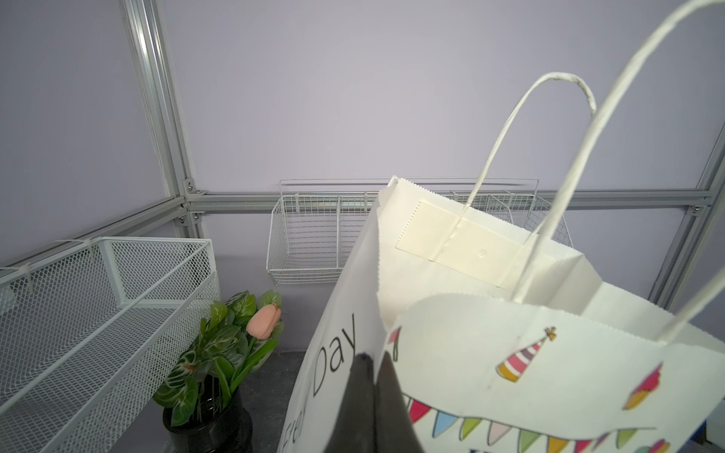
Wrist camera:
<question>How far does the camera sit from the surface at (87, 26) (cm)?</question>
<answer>Its depth is about 36.3 centimeters.</answer>
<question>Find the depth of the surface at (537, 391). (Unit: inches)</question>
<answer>Its depth is about 4.8 inches.</answer>
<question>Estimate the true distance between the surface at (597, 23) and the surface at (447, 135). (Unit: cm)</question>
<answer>Roughly 33.0 centimeters.</answer>
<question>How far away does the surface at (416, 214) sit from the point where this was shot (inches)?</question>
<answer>About 9.3 inches from the camera.</answer>
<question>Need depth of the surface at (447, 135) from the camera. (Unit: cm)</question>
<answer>Roughly 53.2 centimeters from the viewpoint.</answer>
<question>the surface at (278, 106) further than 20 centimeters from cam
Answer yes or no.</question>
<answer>yes</answer>
